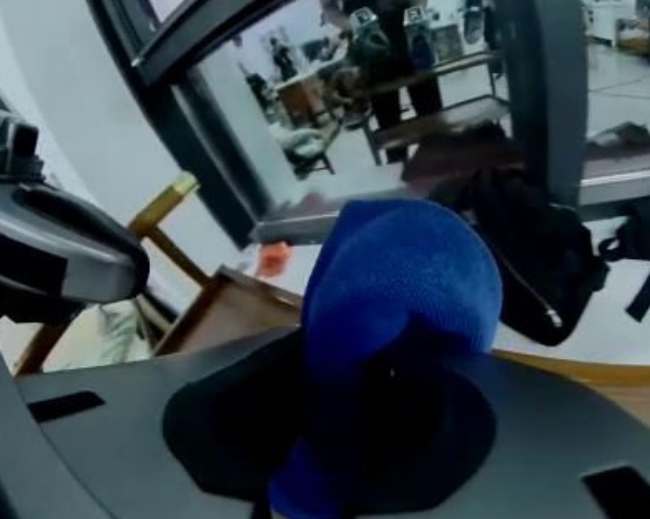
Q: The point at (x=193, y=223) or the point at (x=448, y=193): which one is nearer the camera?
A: point at (x=448, y=193)
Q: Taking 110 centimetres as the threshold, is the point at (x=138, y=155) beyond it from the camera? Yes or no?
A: no
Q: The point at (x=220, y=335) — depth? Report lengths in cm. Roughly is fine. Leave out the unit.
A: 28
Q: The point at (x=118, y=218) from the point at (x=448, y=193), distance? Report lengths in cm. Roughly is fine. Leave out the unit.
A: 77
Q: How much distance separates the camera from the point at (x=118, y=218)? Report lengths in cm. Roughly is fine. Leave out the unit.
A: 54
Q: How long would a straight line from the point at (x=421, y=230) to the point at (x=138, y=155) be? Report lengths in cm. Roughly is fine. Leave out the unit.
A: 76
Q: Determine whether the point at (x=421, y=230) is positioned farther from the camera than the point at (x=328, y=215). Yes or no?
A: no
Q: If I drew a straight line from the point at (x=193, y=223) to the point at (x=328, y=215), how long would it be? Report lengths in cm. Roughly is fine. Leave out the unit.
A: 42
